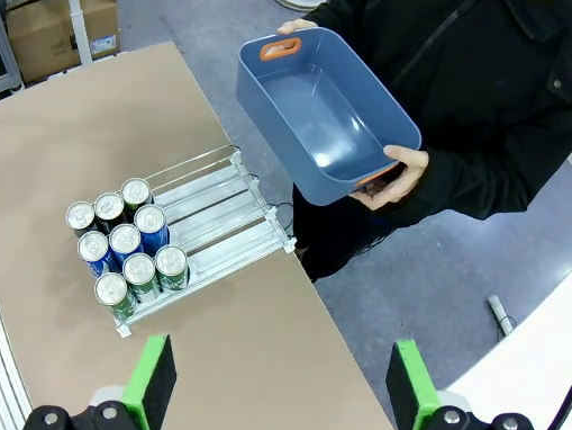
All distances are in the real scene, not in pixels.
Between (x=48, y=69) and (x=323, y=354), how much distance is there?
6.795 feet

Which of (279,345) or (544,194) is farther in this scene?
(544,194)

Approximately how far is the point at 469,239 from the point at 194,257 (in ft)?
5.725

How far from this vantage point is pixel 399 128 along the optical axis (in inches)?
24.66

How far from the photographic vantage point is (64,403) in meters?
0.594

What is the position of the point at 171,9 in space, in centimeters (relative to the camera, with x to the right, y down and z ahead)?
(-71.8, -132.0, 228.0)

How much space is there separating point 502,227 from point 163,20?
2.393 m

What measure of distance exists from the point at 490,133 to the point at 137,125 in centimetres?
73.3

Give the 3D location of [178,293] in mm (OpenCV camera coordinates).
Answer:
(-202, 145, 726)

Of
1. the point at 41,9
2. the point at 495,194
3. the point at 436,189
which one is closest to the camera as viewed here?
the point at 436,189

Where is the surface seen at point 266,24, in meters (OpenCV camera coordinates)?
(-0.115, -1.220, 2.383)

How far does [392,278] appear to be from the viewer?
1.851 metres

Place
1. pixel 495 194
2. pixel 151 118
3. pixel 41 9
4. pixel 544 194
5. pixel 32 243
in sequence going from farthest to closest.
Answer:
pixel 544 194
pixel 41 9
pixel 151 118
pixel 32 243
pixel 495 194

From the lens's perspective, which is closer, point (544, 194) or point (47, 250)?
point (47, 250)

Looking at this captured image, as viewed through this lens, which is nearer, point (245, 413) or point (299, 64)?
point (245, 413)

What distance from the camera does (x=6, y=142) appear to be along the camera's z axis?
0.776 metres

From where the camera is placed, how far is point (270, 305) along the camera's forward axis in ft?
2.490

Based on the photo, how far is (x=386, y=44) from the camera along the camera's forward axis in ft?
2.139

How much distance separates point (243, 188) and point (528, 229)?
2098mm

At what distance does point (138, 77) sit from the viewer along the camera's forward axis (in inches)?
36.43

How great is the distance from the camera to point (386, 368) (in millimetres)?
1666

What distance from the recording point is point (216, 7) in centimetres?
236.8

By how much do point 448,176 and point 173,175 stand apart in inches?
21.55
